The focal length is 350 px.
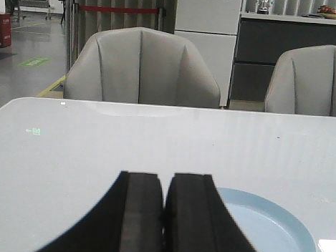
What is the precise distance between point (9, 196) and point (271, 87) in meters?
0.78

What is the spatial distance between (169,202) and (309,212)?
0.44m

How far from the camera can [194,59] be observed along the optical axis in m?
1.11

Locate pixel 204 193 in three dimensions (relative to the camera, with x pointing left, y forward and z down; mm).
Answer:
(-11, 103, 20)

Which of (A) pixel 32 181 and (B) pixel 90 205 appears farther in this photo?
(A) pixel 32 181

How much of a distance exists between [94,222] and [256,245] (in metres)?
0.37

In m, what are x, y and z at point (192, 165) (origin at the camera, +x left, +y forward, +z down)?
(-0.042, 0.594, 0.067)

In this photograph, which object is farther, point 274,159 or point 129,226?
point 274,159

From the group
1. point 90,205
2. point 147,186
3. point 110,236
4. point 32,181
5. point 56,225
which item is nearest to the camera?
point 110,236

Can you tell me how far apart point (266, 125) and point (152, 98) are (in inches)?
17.59

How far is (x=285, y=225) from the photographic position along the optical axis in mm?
451

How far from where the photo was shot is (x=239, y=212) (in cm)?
47.7

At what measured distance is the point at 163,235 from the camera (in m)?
0.09

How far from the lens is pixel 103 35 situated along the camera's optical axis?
3.624 feet

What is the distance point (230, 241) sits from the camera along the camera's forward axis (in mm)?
83

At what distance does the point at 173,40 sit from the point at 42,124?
0.57 m

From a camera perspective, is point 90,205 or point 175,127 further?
point 175,127

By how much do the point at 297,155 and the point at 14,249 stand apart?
1.638 feet

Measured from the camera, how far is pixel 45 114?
78.3 centimetres

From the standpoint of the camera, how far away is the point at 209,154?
2.104 ft

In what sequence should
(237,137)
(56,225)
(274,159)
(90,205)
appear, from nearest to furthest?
(56,225), (90,205), (274,159), (237,137)

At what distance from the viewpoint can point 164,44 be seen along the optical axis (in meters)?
1.13

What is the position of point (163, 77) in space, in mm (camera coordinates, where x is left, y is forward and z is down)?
(16, 1131, -159)
